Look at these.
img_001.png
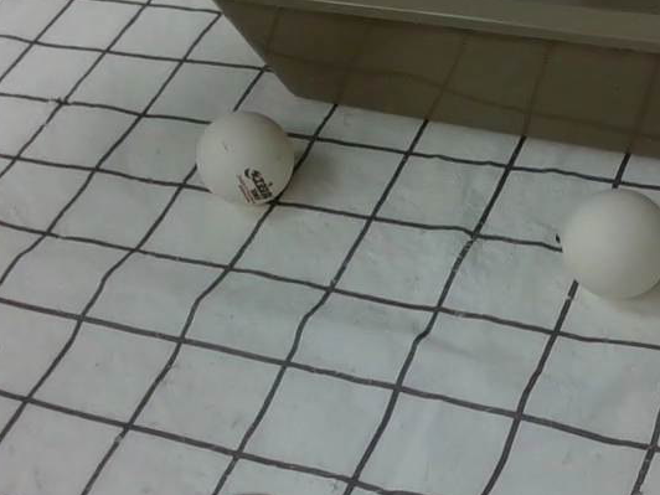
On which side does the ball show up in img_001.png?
right
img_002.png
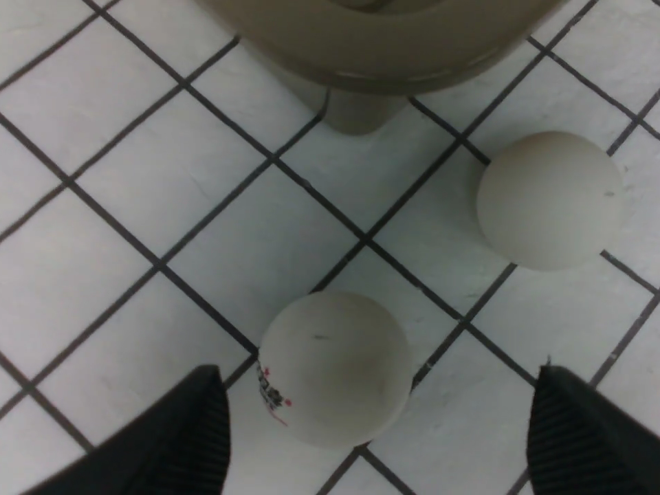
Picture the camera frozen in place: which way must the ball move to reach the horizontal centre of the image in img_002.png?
left
